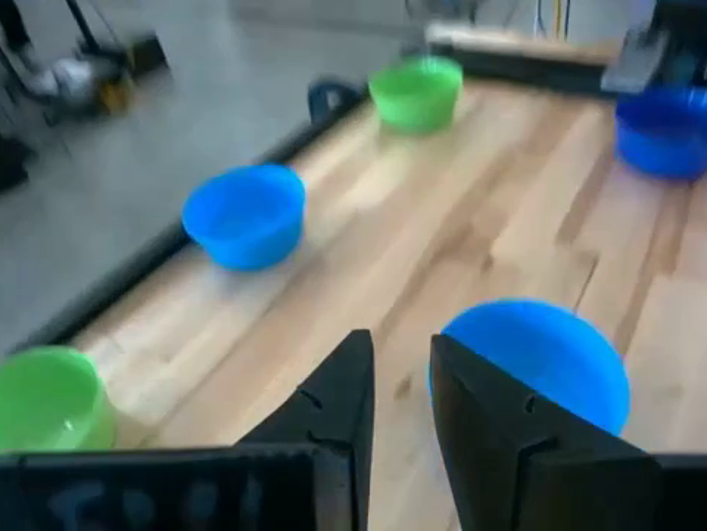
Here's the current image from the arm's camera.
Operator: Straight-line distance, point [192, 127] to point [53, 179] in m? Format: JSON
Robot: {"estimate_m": 0.72}
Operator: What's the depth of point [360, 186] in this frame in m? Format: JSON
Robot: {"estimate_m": 0.53}
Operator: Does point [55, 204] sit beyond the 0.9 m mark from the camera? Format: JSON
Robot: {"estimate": true}
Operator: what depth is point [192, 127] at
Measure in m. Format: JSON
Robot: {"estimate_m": 2.55}
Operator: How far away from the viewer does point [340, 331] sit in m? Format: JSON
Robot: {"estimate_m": 0.39}
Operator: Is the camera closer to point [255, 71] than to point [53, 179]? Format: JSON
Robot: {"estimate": false}
